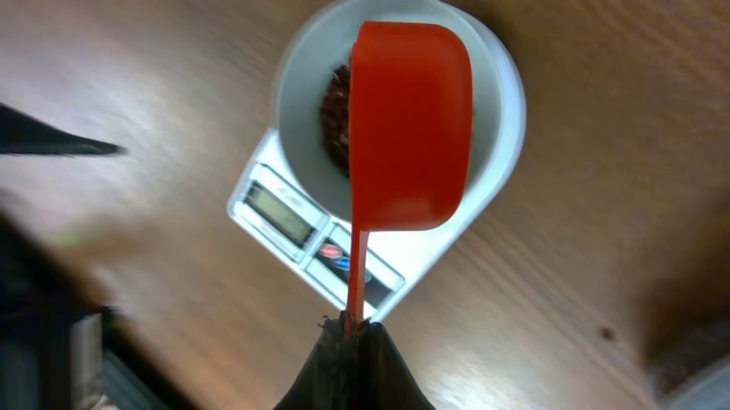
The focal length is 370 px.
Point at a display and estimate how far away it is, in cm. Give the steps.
Location: (262, 201)
Endpoints: (250, 190), (307, 239)
Size in pixels = sqrt((307 - 250)^2 + (239 - 190)^2) = 75 px
Physical size: about 6.1 cm
Distance from the camera = focal length * physical size / size in pixels = 370 * 6.1 / 75 = 30.1 cm
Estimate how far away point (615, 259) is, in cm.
25.0
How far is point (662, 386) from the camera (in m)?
0.23
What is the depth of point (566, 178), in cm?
25.0
